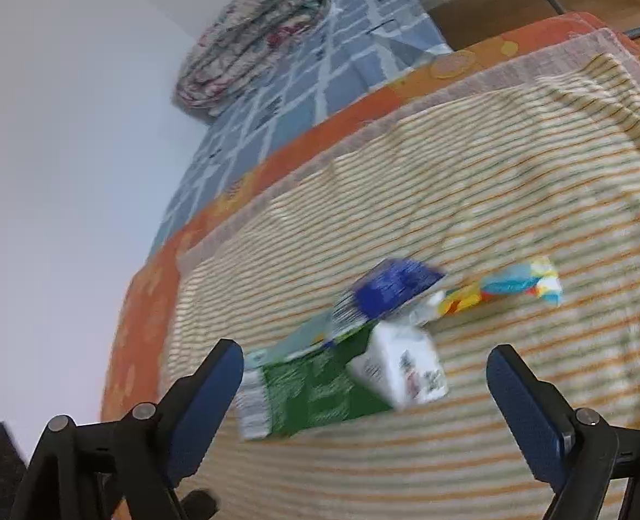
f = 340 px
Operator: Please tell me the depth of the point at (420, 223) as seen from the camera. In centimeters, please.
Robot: about 24.0 cm
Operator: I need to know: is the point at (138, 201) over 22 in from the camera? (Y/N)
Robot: Y
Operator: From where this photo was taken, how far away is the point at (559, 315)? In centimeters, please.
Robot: about 14.5 cm
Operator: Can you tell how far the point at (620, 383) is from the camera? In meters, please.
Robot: about 0.106 m
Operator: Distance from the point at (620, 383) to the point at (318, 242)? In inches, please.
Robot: about 10.3 in
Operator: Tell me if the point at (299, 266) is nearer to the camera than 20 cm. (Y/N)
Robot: N
